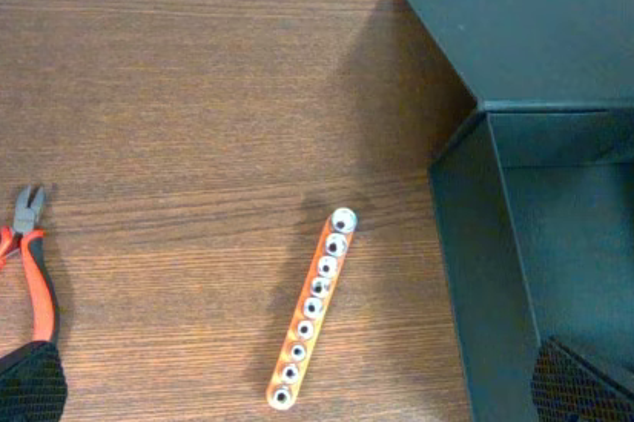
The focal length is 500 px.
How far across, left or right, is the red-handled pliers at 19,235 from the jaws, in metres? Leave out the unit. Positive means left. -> 0.164
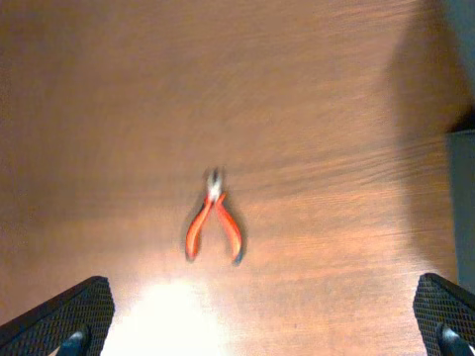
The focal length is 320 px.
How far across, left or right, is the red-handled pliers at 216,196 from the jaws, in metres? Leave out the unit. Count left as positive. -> 0.058
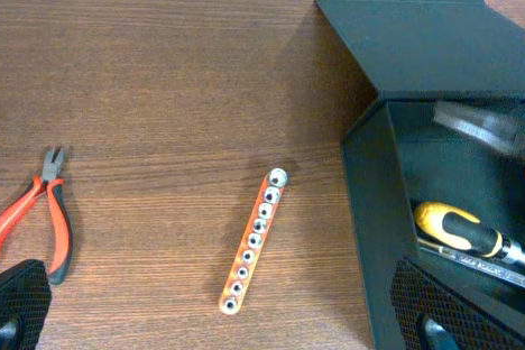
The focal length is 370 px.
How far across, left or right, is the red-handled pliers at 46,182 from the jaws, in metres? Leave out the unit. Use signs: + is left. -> 0.144
